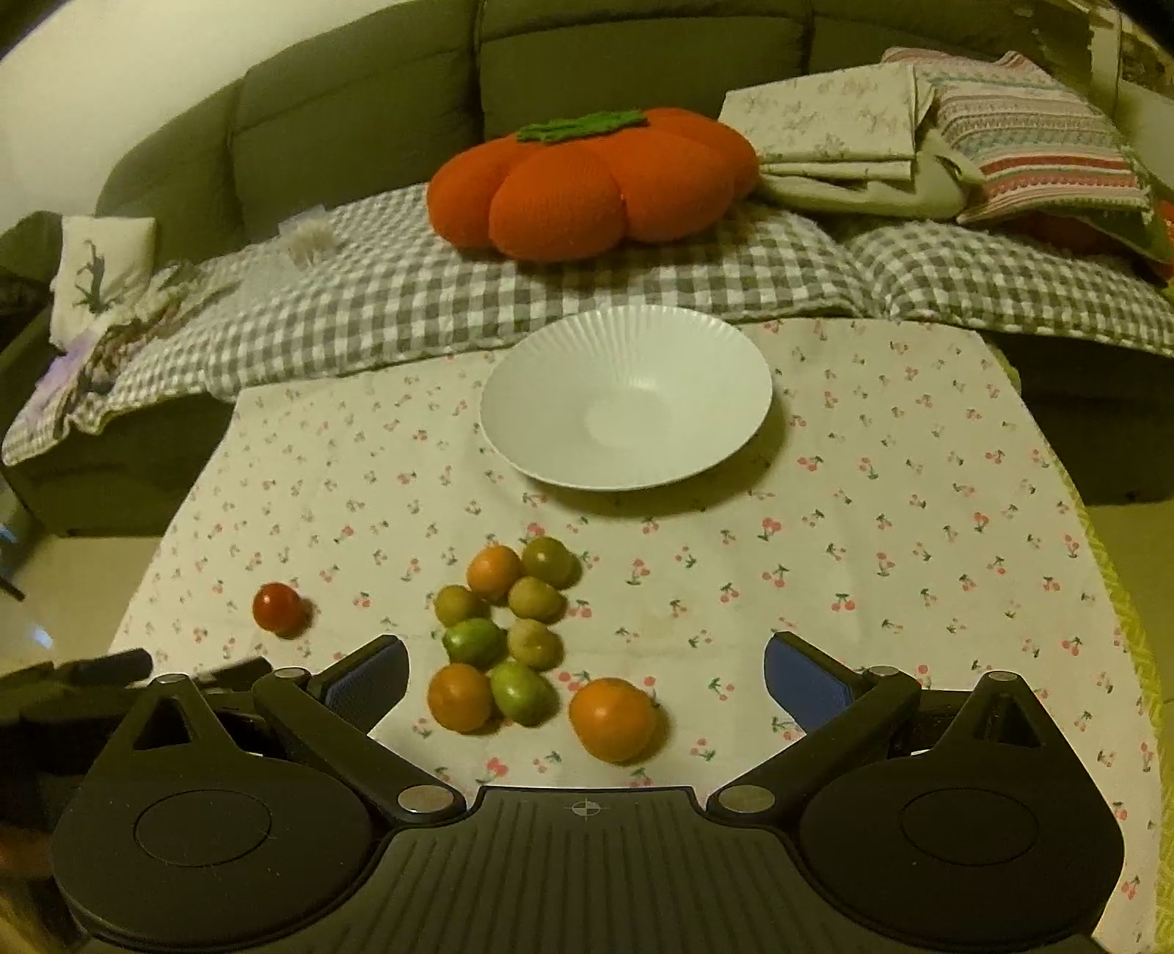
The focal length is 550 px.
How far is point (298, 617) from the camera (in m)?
0.338
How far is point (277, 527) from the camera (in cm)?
41.1
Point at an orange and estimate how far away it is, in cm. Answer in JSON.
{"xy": [613, 717], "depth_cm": 24.2}
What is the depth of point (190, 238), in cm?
89.8
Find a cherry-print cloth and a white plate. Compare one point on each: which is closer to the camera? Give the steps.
Cherry-print cloth: pixel (894, 518), depth ≈ 32.1 cm
White plate: pixel (629, 395), depth ≈ 43.6 cm
Comparison: 32.1 < 43.6
Closer to the camera: cherry-print cloth
